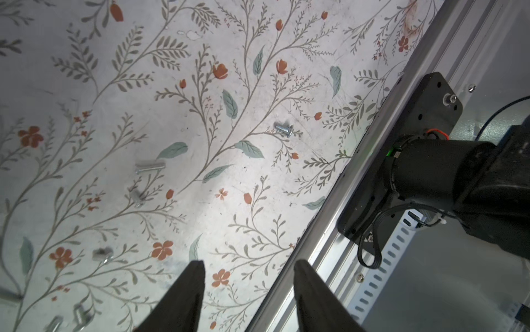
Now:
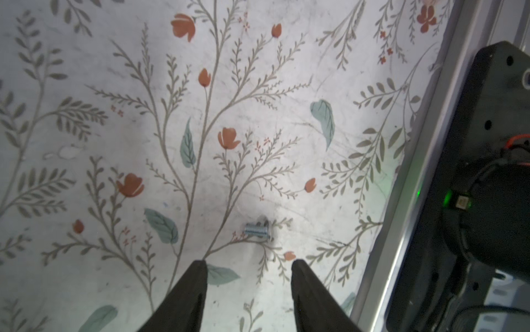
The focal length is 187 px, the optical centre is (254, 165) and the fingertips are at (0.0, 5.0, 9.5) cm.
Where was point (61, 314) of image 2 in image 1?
[154, 136]
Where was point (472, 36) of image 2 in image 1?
[424, 65]
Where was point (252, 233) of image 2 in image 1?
[279, 131]
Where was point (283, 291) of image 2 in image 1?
[285, 177]
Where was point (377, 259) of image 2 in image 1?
[343, 179]
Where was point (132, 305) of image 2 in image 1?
[197, 149]
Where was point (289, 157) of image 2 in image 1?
[311, 93]
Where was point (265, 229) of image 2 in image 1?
[288, 131]
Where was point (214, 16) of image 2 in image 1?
out of view
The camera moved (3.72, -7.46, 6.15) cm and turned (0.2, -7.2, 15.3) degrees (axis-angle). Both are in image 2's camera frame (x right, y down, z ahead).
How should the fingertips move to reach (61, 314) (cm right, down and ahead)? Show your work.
Match in image 1: (154, 136)
Lens distortion: small
Corrected for the turn = (154, 136) rotated by (-0.2, 7.2, -15.3) degrees = (179, 161)
Disparity in y = 161 - 314 = -153 px
Pixels from centre = 161 - 165 = -4 px
Depth = (focal length * move down - pixels from centre * move ahead) / disparity = (187 * (-7.46) - (-4) * 6.15) / (-153) = (-1395.02 - (-24.6)) / (-153) = -1370.42 / (-153) = 9.0 cm
Right of the camera ≈ -9.4 cm
Down from the camera ≈ 6.8 cm
From the fingertips = (right, down, depth) - fingertips = (-9.4, 6.8, 9.0) - (0.0, 5.0, 9.5) = (-9.4, 1.8, -0.5) cm
Is that point where the fingertips would close? no
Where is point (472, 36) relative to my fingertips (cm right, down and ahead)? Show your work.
Match in image 1: (424, 65)
Lens distortion: small, but non-square pixels can throw off triangulation
Depth by eye ≈ 12.3 cm
Right of the camera ≈ 14.4 cm
Down from the camera ≈ -7.9 cm
From the fingertips = (right, down, depth) - fingertips = (14.4, -7.9, 12.3) - (0.0, 5.0, 9.5) = (14.4, -12.9, 2.8) cm
Is that point where the fingertips would close? no
